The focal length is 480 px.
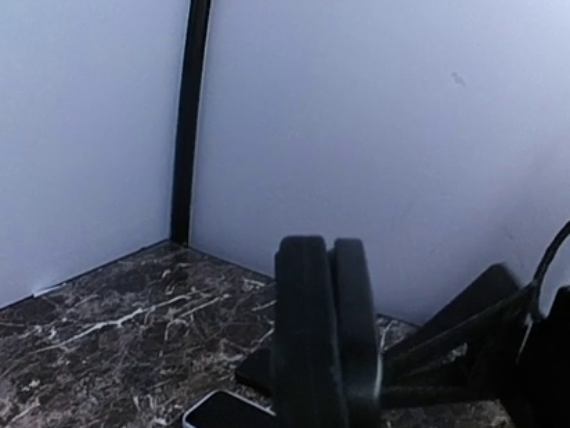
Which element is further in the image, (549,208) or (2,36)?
(549,208)

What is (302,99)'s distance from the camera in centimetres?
82.1

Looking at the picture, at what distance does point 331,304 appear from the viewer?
8.3cm

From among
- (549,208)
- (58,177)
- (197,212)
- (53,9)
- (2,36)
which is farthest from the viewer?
(197,212)

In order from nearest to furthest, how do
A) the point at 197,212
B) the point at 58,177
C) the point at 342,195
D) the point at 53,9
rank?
the point at 53,9 < the point at 58,177 < the point at 342,195 < the point at 197,212

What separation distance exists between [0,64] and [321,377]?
66.4 centimetres

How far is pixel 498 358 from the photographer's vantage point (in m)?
0.176

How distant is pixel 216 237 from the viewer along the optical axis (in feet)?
3.246

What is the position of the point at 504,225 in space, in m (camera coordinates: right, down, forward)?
(0.344, 0.019, 0.693)

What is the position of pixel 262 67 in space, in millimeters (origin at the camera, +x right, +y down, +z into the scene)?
(-44, -268, 845)

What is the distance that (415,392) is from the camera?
174 mm

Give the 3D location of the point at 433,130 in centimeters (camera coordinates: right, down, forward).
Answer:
(23.4, -13.1, 71.7)

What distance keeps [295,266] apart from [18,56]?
657 millimetres

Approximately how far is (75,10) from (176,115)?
0.324 metres

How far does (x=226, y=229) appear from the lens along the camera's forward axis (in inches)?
38.24

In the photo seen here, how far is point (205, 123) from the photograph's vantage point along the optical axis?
0.938 meters

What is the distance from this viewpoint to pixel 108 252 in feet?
2.760

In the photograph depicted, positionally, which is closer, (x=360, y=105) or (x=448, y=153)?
(x=448, y=153)

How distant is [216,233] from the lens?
98.7 cm

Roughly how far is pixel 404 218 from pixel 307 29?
0.365 meters

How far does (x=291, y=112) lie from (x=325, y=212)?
189mm

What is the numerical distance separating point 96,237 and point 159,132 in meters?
0.235

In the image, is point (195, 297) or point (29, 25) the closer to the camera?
point (29, 25)
